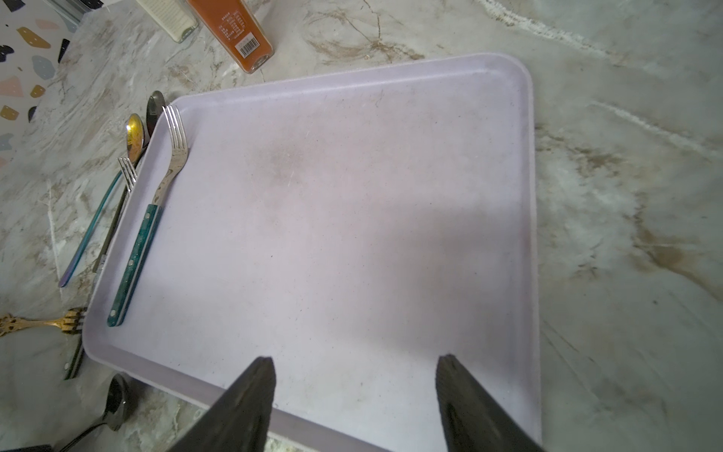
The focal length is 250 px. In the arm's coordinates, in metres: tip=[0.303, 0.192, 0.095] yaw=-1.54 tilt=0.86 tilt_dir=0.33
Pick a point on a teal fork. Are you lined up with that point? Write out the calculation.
Teal fork: pixel (153, 218)
Where the gripper would land if lowered straight down: (397, 349)
Error right in the picture: about -0.246 m
Error up in the picture: about 0.110 m
Picture right, in the arm's axes = (cos(yaw), sin(yaw)) = (cos(-1.54), sin(-1.54)) = (0.031, -1.000)
Picture up, in the arm's axes = (-sin(yaw), cos(yaw)) = (1.000, 0.031)
Move = error right * picture right + error up * picture up = -0.246 * (0.031, -1.000) + 0.110 * (1.000, 0.031) = (0.102, 0.249) m
New position = tip + move = (0.303, 0.192) + (0.102, 0.249) = (0.405, 0.441) m
Distance to move = sqrt(0.102^2 + 0.249^2) = 0.269 m
Lined up (within 0.02 m)? 0.269 >= 0.02, so no
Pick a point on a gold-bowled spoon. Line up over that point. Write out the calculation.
Gold-bowled spoon: pixel (134, 133)
Where the gripper would land if lowered straight down: (397, 349)
Error right in the picture: about -0.304 m
Error up in the picture: about 0.214 m
Picture right, in the arm's axes = (cos(yaw), sin(yaw)) = (cos(-1.54), sin(-1.54)) = (0.031, -1.000)
Picture up, in the arm's axes = (-sin(yaw), cos(yaw)) = (1.000, 0.031)
Move = error right * picture right + error up * picture up = -0.304 * (0.031, -1.000) + 0.214 * (1.000, 0.031) = (0.205, 0.311) m
New position = tip + move = (0.303, 0.192) + (0.205, 0.311) = (0.508, 0.503) m
Distance to move = sqrt(0.205^2 + 0.311^2) = 0.372 m
Lined up to begin with (within 0.02 m)? 0.372 >= 0.02, so no
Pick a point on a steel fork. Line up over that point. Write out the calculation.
Steel fork: pixel (127, 173)
Where the gripper would land if lowered straight down: (397, 349)
Error right in the picture: about -0.319 m
Error up in the picture: about 0.174 m
Picture right, in the arm's axes = (cos(yaw), sin(yaw)) = (cos(-1.54), sin(-1.54)) = (0.031, -1.000)
Picture up, in the arm's axes = (-sin(yaw), cos(yaw)) = (1.000, 0.031)
Move = error right * picture right + error up * picture up = -0.319 * (0.031, -1.000) + 0.174 * (1.000, 0.031) = (0.164, 0.324) m
New position = tip + move = (0.303, 0.192) + (0.164, 0.324) = (0.467, 0.516) m
Distance to move = sqrt(0.164^2 + 0.324^2) = 0.363 m
Lined up to begin with (within 0.02 m)? 0.363 >= 0.02, so no
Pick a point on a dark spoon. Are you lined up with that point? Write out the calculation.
Dark spoon: pixel (155, 106)
Where the gripper would land if lowered straight down: (397, 349)
Error right in the picture: about -0.277 m
Error up in the picture: about 0.244 m
Picture right, in the arm's axes = (cos(yaw), sin(yaw)) = (cos(-1.54), sin(-1.54)) = (0.031, -1.000)
Picture up, in the arm's axes = (-sin(yaw), cos(yaw)) = (1.000, 0.031)
Move = error right * picture right + error up * picture up = -0.277 * (0.031, -1.000) + 0.244 * (1.000, 0.031) = (0.235, 0.285) m
New position = tip + move = (0.303, 0.192) + (0.235, 0.285) = (0.538, 0.477) m
Distance to move = sqrt(0.235^2 + 0.285^2) = 0.369 m
Lined up (within 0.02 m)? 0.369 >= 0.02, so no
